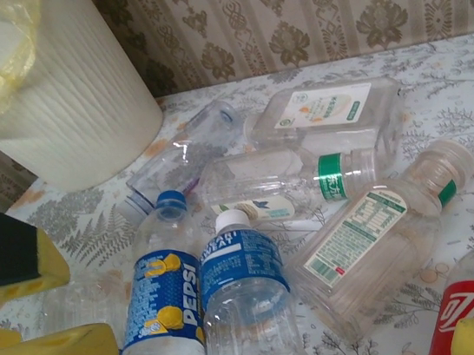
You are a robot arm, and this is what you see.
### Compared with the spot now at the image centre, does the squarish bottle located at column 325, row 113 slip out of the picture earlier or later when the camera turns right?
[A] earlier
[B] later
B

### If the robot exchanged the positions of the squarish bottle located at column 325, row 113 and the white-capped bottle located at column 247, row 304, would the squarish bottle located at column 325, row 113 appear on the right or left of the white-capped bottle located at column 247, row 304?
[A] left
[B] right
A

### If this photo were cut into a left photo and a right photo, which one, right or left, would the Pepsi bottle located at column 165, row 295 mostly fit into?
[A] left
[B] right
A

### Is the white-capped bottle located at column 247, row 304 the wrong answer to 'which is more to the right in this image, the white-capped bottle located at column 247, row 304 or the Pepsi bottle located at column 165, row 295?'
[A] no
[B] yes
A

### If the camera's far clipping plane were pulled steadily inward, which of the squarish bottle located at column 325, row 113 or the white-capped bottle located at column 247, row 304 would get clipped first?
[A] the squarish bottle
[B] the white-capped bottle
A

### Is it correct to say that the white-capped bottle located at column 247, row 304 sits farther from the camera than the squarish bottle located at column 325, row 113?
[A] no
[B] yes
A

